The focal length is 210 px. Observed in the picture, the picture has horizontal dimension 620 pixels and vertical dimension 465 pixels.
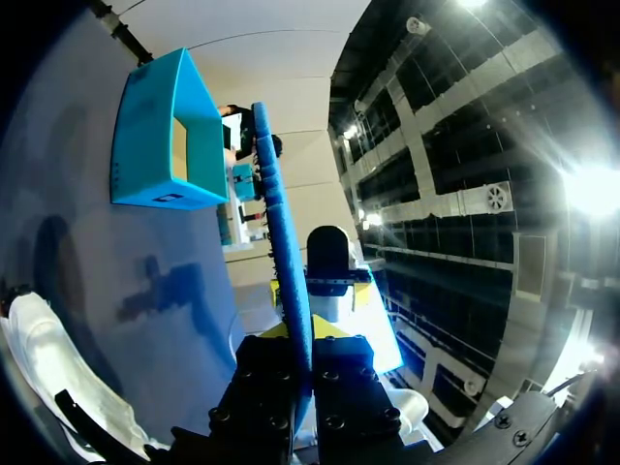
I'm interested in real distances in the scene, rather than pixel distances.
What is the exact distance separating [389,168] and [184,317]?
5442mm

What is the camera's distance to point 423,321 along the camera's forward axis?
15.145 ft

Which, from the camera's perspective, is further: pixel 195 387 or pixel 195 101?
pixel 195 101

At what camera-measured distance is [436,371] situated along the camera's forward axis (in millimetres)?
4076

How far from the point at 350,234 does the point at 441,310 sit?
3.728 metres

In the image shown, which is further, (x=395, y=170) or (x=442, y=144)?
(x=395, y=170)

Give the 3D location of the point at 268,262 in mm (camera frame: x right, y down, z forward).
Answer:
(-425, 267, 2181)

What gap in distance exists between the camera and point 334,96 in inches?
190.48

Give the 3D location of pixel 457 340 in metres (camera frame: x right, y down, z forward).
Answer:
(3.577, 2.467, 3.462)

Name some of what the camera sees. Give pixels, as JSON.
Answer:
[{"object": "insole", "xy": [281, 222]}]

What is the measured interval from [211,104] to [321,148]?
2327 mm

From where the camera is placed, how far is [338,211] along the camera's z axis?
242.2 cm

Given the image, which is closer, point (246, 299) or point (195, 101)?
point (195, 101)

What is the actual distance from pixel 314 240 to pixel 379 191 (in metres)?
5.670

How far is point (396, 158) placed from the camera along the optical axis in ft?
14.638

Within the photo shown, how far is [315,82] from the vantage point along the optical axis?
191.6 cm

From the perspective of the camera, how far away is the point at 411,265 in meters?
4.977

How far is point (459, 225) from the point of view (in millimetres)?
3350
